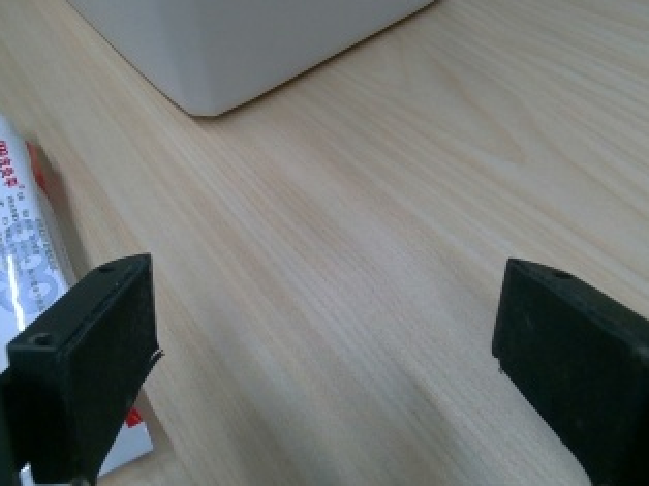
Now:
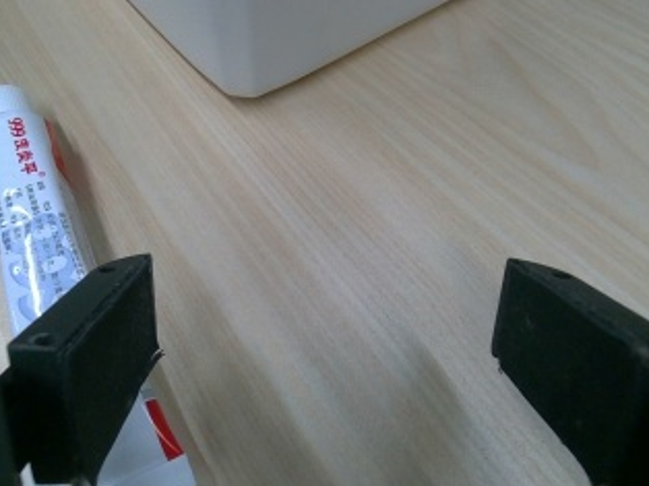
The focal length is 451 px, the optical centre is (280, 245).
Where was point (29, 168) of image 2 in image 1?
[11, 182]
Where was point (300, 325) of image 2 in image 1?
[253, 311]
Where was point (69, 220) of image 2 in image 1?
[45, 225]
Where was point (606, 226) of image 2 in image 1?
[531, 213]
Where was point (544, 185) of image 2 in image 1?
[476, 180]
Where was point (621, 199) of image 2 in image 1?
[544, 189]
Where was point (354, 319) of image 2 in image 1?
[301, 303]
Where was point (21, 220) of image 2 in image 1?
[3, 226]
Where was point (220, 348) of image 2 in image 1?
[180, 333]
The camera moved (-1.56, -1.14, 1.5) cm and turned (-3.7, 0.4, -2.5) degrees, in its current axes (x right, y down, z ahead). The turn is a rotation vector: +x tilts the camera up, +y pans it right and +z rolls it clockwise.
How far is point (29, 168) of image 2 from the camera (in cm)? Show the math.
In image 1: (11, 182)
Lens distortion: small
Without the rotation = (11, 182) rotated by (3.7, -0.4, 2.5) degrees = (7, 140)
Shift in y = 140 - 168 = -28 px
Pixels from centre = 140 - 245 = -105 px
Depth = (focal length * move down - pixels from centre * move ahead) / shift = (451 * (-1.14) - (-105) * 1.5) / (-28) = (-514.14 - (-157.5)) / (-28) = -356.64 / (-28) = 12.7 cm
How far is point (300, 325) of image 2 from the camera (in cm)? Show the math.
In image 1: (253, 311)
Lens distortion: small
Without the rotation = (253, 311) rotated by (3.7, -0.4, 2.5) degrees = (248, 280)
Shift in x = 248 - 300 = -52 px
Pixels from centre = 248 - 280 = -32 px
Depth = (focal length * move right - pixels from centre * move ahead) / shift = (451 * (-1.56) - (-32) * 1.5) / (-52) = (-703.56 - (-48)) / (-52) = -655.56 / (-52) = 12.6 cm
